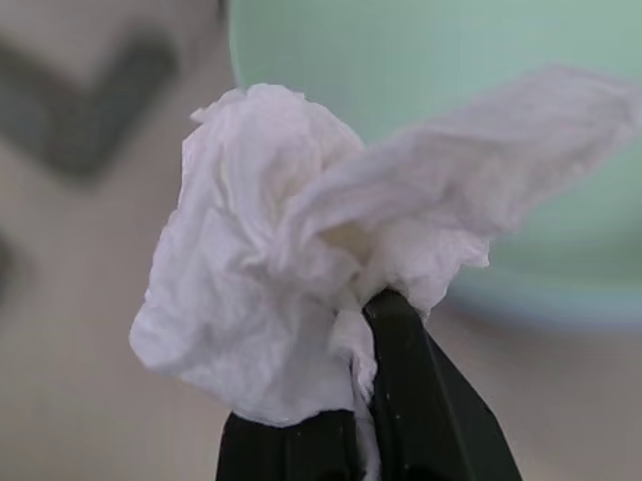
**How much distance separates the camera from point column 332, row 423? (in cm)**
6.2 centimetres

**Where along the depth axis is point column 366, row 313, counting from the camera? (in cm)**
7.2 centimetres

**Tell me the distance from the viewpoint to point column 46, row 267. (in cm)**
17.8 centimetres

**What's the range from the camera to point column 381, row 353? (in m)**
0.066 metres

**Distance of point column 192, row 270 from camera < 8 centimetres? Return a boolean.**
true

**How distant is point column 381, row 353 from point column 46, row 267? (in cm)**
15.1 centimetres

